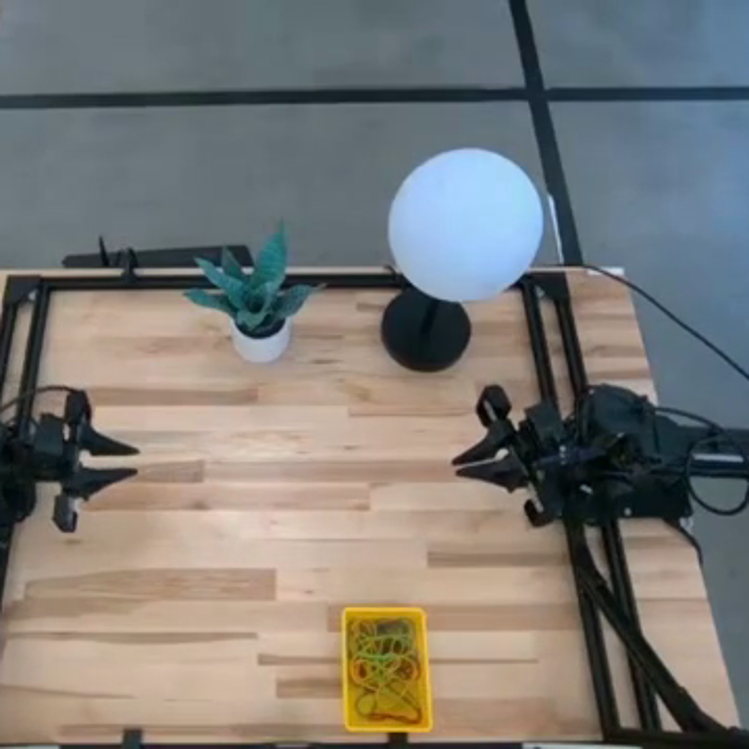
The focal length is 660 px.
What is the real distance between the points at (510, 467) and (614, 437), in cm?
12.6
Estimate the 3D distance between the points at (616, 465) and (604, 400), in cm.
15.4
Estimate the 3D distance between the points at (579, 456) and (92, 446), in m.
0.638
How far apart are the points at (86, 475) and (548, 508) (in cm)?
57.2
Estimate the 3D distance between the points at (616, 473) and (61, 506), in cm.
73.1
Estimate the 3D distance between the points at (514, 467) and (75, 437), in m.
0.573
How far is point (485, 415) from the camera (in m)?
0.928
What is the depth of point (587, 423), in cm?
81.1
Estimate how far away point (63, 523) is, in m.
0.816
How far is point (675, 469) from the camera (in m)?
0.905
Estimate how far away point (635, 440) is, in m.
0.828
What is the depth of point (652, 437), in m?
0.848
